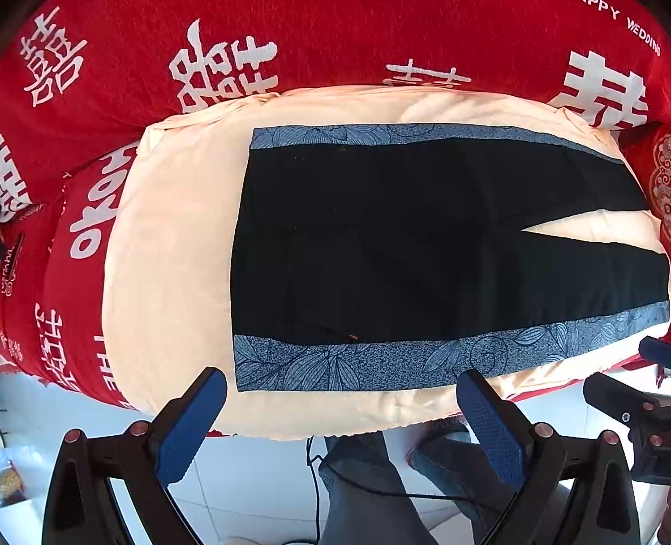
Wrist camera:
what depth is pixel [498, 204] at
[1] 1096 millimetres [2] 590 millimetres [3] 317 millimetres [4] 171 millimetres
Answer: [3] 317 millimetres
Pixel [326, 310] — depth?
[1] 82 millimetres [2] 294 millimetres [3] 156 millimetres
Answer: [2] 294 millimetres
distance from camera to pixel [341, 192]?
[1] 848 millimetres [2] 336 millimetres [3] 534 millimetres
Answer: [2] 336 millimetres
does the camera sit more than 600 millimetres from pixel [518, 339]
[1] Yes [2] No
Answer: [2] No
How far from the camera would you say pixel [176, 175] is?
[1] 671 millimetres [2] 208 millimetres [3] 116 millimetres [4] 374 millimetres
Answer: [4] 374 millimetres
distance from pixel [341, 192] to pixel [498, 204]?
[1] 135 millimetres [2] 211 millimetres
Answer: [2] 211 millimetres
